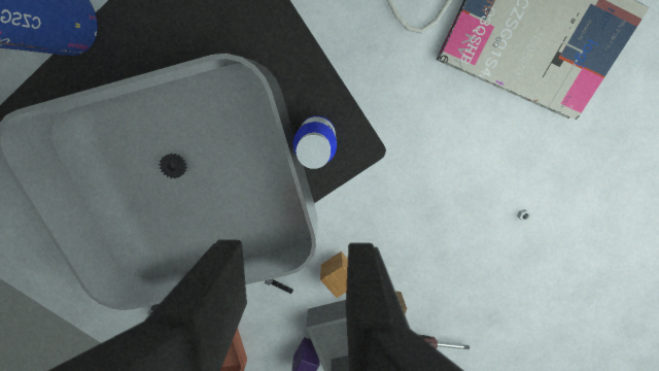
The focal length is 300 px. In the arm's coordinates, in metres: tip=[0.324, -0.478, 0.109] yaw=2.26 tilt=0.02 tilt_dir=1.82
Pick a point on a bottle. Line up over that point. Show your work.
Bottle: pixel (314, 142)
Going straight down, the gripper lands at: (317, 149)
Error right in the image ≈ -0.003 m
Error up in the image ≈ 0.006 m
Image right, in the arm's axes = (cos(yaw), sin(yaw)) = (cos(2.26), sin(2.26)) = (-0.636, 0.772)
Image up, in the arm's axes = (-sin(yaw), cos(yaw)) = (-0.772, -0.636)
Move = error right × image right + error up × image up = -0.003 × (-0.636, 0.772) + 0.006 × (-0.772, -0.636) = (-0.003, -0.006) m
New position = tip + move = (0.324, -0.478) + (-0.003, -0.006) = (0.321, -0.484) m
Length of the move = √((-0.003)² + (-0.006)²) = 0.007 m
Already lined up (within 0.02 m)? 0.007 < 0.02, so yes
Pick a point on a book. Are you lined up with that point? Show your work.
Book: pixel (542, 46)
Going straight down, the gripper lands at: (317, 149)
Error right in the image ≈ 0.235 m
Error up in the image ≈ 0.095 m
Image right, in the arm's axes = (cos(yaw), sin(yaw)) = (cos(2.26), sin(2.26)) = (-0.636, 0.772)
Image up, in the arm's axes = (-sin(yaw), cos(yaw)) = (-0.772, -0.636)
Move = error right × image right + error up × image up = 0.235 × (-0.636, 0.772) + 0.095 × (-0.772, -0.636) = (-0.223, 0.121) m
New position = tip + move = (0.324, -0.478) + (-0.223, 0.121) = (0.101, -0.357) m
Length of the move = √((-0.223)² + 0.121²) = 0.254 m
Lined up (within 0.02 m)? 0.254 ≥ 0.02, so no
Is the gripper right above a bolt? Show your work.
Bolt: pixel (279, 285)
Going straight down, the gripper lands at: (317, 149)
Error right in the image ≈ -0.055 m
Error up in the image ≈ -0.214 m
Image right, in the arm's axes = (cos(yaw), sin(yaw)) = (cos(2.26), sin(2.26)) = (-0.636, 0.772)
Image up, in the arm's axes = (-sin(yaw), cos(yaw)) = (-0.772, -0.636)
Move = error right × image right + error up × image up = -0.055 × (-0.636, 0.772) + (-0.214) × (-0.772, -0.636) = (0.200, 0.094) m
New position = tip + move = (0.324, -0.478) + (0.200, 0.094) = (0.524, -0.384) m
Length of the move = √(0.200² + 0.094²) = 0.221 m
Lined up (within 0.02 m)? 0.221 ≥ 0.02, so no
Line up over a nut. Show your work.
Nut: pixel (525, 216)
Going straight down, the gripper lands at: (317, 149)
Error right in the image ≈ 0.272 m
Error up in the image ≈ -0.106 m
Image right, in the arm's axes = (cos(yaw), sin(yaw)) = (cos(2.26), sin(2.26)) = (-0.636, 0.772)
Image up, in the arm's axes = (-sin(yaw), cos(yaw)) = (-0.772, -0.636)
Move = error right × image right + error up × image up = 0.272 × (-0.636, 0.772) + (-0.106) × (-0.772, -0.636) = (-0.091, 0.277) m
New position = tip + move = (0.324, -0.478) + (-0.091, 0.277) = (0.233, -0.201) m
Length of the move = √((-0.091)² + 0.277²) = 0.292 m
Already lined up (within 0.02 m)? 0.292 ≥ 0.02, so no
